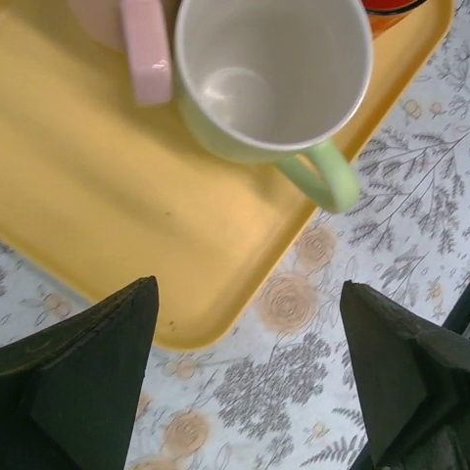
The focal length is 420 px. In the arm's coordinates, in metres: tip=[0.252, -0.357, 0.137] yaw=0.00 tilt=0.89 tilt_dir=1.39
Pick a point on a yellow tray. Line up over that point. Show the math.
Yellow tray: pixel (78, 171)
Where the gripper would land: (210, 268)
Offset right in the image ≈ -0.079 m
Offset up in the image ≈ 0.058 m
Image right, in the arm's axes = (cos(yaw), sin(yaw)) = (cos(0.00), sin(0.00)) = (1.000, 0.000)
Image up, in the arm's axes = (-sin(yaw), cos(yaw)) = (0.000, 1.000)
Move = offset right * image right + offset up * image up = -0.079 * (1.000, 0.000) + 0.058 * (0.000, 1.000) = (-0.079, 0.058) m
Target = tip + move = (0.252, -0.357) + (-0.079, 0.058) = (0.173, -0.299) m
Length of the move = sqrt((-0.079)^2 + 0.058^2) = 0.098 m
Already lined up (within 0.02 m)? 0.098 >= 0.02, so no
